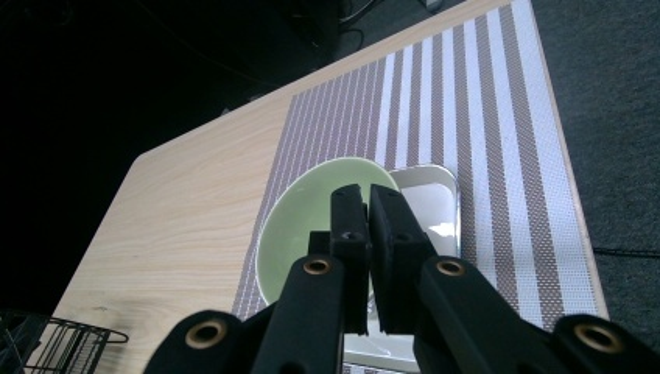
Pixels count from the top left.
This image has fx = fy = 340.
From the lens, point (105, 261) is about 600 millimeters away.
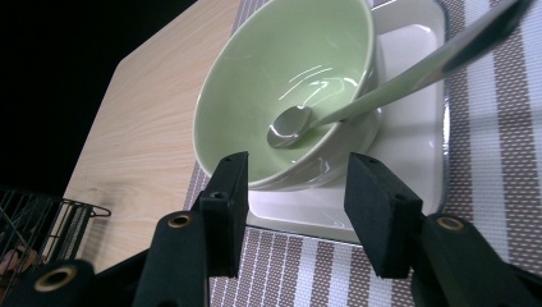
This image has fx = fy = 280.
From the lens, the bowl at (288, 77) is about 204 millimeters away.
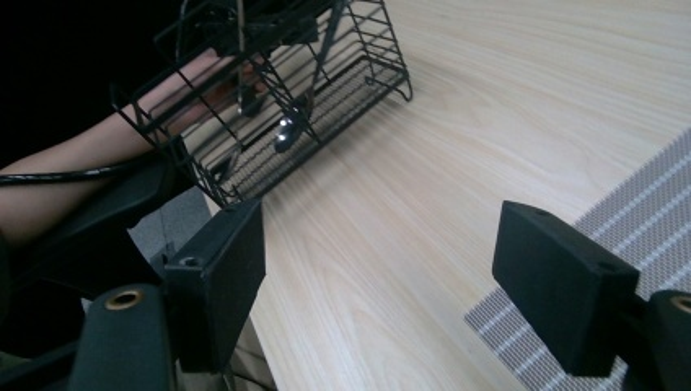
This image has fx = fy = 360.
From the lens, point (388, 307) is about 227 millimeters away.
